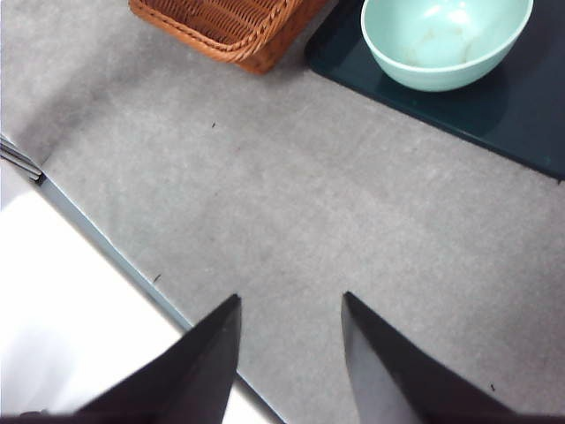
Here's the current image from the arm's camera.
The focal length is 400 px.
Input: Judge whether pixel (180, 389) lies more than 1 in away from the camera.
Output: Yes.
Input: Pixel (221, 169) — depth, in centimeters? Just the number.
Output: 38.0
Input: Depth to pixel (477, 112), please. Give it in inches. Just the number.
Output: 12.6
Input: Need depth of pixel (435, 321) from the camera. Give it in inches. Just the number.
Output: 11.0
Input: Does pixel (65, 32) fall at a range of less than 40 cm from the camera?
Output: No.
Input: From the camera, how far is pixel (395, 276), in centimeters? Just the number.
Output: 29.7
